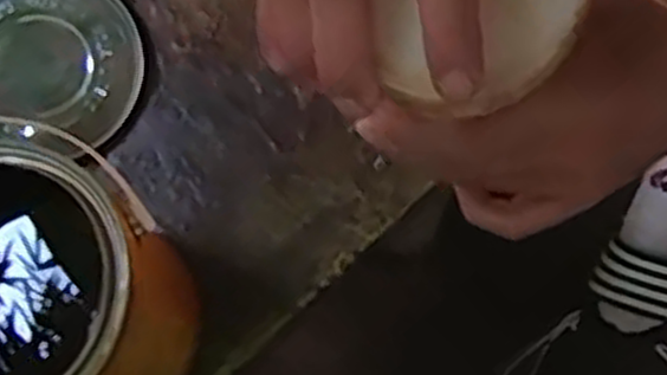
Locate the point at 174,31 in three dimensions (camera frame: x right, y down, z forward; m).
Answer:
(-0.130, -0.129, 0.744)

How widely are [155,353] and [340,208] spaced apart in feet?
0.564

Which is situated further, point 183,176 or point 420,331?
point 420,331

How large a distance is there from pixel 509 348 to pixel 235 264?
58.7 centimetres

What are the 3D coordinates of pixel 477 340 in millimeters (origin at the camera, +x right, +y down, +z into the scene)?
(186, 196, 1178)

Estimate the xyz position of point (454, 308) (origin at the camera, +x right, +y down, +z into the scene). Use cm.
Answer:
(15.7, 15.5, 117.9)

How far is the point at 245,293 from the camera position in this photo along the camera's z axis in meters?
0.691

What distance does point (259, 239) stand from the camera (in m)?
0.700

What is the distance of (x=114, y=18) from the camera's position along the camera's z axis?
0.730 meters

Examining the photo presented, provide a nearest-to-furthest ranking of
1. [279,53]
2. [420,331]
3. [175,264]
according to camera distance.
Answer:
[279,53]
[175,264]
[420,331]

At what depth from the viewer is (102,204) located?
1.731 feet

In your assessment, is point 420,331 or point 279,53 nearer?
point 279,53

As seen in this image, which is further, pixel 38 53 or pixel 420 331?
pixel 420 331

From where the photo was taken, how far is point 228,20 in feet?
2.447

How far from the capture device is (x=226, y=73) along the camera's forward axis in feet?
2.415

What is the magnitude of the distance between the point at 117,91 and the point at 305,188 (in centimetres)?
17.0

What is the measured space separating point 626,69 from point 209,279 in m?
0.405

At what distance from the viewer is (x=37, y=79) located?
71.8cm

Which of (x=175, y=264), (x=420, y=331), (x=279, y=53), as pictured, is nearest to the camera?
(x=279, y=53)

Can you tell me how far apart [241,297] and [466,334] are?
55.5 cm

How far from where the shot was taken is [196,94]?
2.406 ft

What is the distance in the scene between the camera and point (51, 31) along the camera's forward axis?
2.369 ft

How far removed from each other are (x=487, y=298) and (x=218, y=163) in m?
0.567
